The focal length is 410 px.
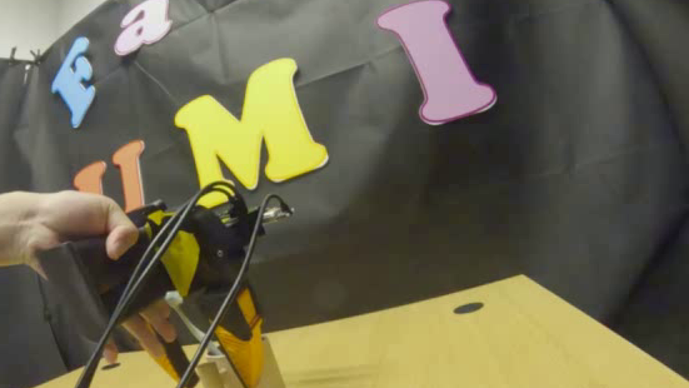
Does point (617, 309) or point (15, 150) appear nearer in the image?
point (617, 309)

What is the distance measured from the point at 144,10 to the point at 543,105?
3.983ft

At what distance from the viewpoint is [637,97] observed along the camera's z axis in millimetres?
604

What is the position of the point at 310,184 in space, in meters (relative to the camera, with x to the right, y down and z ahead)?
(-0.069, -0.023, 0.831)

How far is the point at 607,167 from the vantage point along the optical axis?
0.638 meters

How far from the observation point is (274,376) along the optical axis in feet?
1.269

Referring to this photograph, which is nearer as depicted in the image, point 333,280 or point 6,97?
point 333,280

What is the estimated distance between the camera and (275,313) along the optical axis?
0.844 metres

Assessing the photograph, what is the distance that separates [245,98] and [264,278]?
1.587 ft

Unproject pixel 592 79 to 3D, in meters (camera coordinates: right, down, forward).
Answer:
(0.482, -0.269, 0.645)

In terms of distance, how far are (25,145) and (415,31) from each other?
1.575 metres

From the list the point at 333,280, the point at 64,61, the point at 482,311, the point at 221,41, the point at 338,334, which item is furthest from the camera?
the point at 64,61

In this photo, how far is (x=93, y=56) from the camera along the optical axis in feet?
3.817

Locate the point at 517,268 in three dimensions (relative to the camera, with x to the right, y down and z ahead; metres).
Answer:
(0.334, 0.151, 0.707)

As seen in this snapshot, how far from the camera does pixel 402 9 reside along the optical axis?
77.2cm

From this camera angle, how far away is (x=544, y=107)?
2.247 ft

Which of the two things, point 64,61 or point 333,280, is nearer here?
point 333,280

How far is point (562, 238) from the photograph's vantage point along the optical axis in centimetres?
67.5

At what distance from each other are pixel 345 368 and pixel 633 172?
2.125ft

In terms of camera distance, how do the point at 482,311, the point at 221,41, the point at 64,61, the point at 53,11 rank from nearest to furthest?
the point at 482,311 → the point at 221,41 → the point at 64,61 → the point at 53,11

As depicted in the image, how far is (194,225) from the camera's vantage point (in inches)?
12.80

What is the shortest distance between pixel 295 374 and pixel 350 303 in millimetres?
297

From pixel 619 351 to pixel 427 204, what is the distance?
493mm
